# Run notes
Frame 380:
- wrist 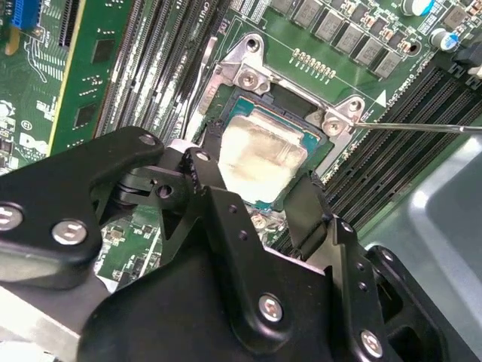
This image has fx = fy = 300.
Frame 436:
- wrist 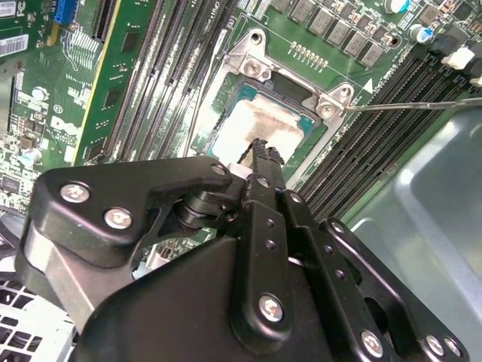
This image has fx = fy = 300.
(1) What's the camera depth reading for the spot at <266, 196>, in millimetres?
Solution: 115
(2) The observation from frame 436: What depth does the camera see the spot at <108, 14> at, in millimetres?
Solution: 135
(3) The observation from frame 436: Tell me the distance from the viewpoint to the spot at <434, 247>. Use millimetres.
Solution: 150
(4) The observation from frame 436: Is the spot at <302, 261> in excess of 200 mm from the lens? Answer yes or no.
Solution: No.
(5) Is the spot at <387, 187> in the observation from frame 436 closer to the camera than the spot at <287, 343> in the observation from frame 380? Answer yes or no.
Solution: No.
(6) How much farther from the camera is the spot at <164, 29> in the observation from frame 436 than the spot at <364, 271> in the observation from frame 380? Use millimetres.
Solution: 54
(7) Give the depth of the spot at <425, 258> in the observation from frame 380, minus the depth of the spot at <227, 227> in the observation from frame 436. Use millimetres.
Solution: 35
